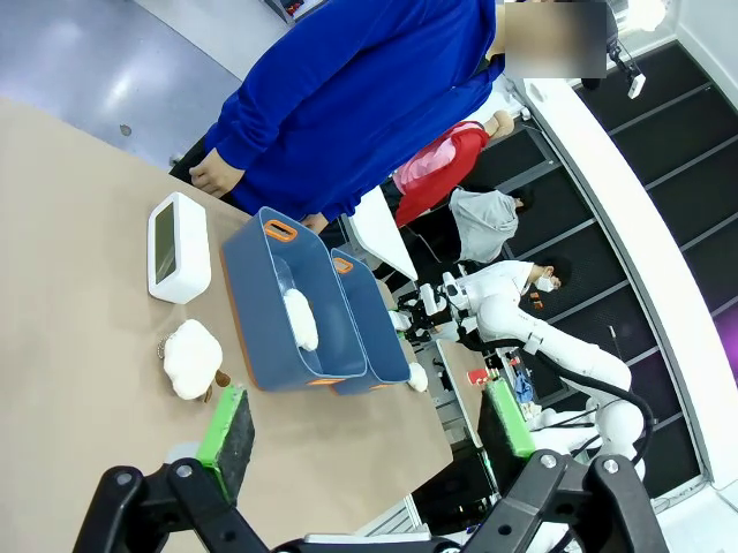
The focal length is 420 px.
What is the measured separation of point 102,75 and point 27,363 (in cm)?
195.9

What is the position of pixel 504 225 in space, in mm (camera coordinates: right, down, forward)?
(1167, -494, 3443)

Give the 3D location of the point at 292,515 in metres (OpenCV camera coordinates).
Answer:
(-0.102, 0.312, 0.496)

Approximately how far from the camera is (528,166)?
453.3 cm

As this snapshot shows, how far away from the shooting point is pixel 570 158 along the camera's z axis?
13.686 ft

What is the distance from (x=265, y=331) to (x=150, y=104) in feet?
6.36

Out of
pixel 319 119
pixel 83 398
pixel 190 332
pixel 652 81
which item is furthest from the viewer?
pixel 652 81

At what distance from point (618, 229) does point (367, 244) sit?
12.040ft

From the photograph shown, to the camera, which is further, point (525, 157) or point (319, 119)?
point (525, 157)

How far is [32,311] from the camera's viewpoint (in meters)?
0.31

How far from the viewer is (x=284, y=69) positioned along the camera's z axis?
58.4 cm

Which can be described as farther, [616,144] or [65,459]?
[616,144]

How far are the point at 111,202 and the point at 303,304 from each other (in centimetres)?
36.9

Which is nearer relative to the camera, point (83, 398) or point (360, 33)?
point (83, 398)

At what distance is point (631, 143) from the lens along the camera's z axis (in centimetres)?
388.2

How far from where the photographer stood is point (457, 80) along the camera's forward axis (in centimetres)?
70.9

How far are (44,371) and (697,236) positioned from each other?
4.99m

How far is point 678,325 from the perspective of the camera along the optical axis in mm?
3520

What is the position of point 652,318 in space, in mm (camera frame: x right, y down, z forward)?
(3071, 388, 3800)

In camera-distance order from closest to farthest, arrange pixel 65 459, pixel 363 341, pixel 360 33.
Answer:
1. pixel 65 459
2. pixel 360 33
3. pixel 363 341

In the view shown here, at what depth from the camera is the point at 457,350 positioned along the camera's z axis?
7.781 feet

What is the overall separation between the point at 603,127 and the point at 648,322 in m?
2.25

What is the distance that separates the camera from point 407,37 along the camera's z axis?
597 millimetres
